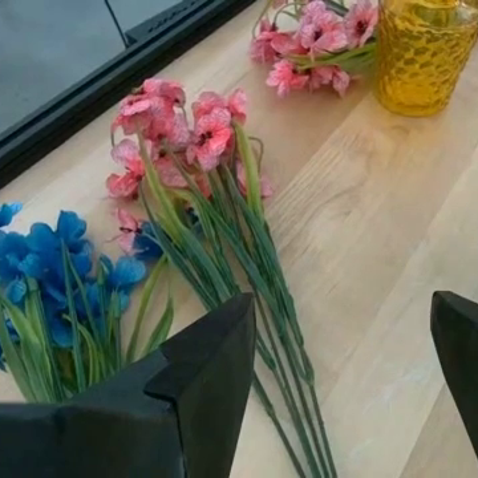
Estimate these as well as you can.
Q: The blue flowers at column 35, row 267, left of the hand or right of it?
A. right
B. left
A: B
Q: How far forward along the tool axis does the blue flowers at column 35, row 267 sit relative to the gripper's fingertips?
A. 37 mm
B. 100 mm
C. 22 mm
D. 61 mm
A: B
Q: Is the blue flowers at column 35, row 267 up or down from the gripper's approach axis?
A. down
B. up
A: A
